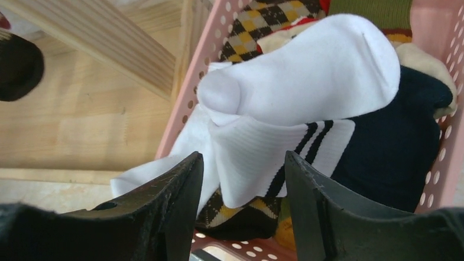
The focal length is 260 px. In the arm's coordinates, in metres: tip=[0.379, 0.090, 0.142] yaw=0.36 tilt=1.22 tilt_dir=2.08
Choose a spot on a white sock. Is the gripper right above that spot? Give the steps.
White sock: at (328, 78)
Spot straight below the gripper: (252, 159)
Offset right in the image ≈ 0.048 m
Offset up in the image ≈ 0.058 m
Image right, in the arm's axes = (cos(yaw), sin(yaw)) = (cos(0.36), sin(0.36)) = (0.936, 0.352)
Image up, in the arm's axes = (-sin(yaw), cos(yaw)) = (-0.352, 0.936)
Move = offset right × image right + offset up × image up = 0.048 × (0.936, 0.352) + 0.058 × (-0.352, 0.936) = (0.025, 0.071) m
New position = tip + move = (0.379, 0.090) + (0.025, 0.071) = (0.404, 0.161) m
Distance to move = √(0.025² + 0.071²) = 0.075 m
Lined up (within 0.02 m)? 0.075 ≥ 0.02, so no
